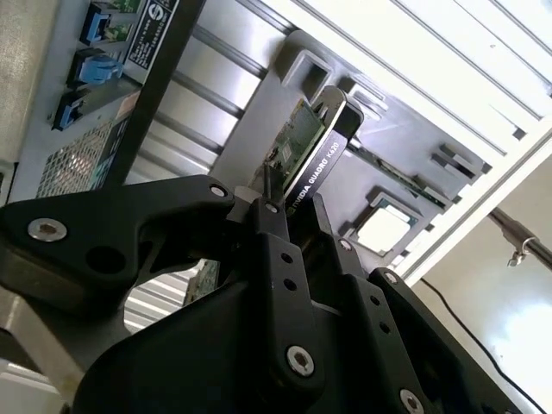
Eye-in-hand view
Query: Please report the distance between the lens and the gpu at [315, 142]. Answer in a sentence.
Result: It's 13.5 centimetres away.
Query: Please report the distance between the lens and pixel [517, 321]. Answer in a sentence.
Result: It's 179.0 centimetres away.
Query: Please report the distance between the lens and pixel [249, 174]. Answer in a sentence.
Result: It's 32.0 centimetres away.
Query: Please report the distance between the lens and pixel [89, 55]. Answer in a sentence.
Result: It's 14.4 centimetres away.
Query: Please report the distance between the lens and pixel [158, 13]. Answer in a sentence.
Result: It's 24.2 centimetres away.
Query: Please report the distance between the lens and pixel [136, 378]. Answer in a sentence.
Result: It's 5.4 centimetres away.
Query: Compute the depth of pixel [305, 238] in camera coordinates. Answer in a sentence.
Result: I'd estimate 13.3 centimetres.
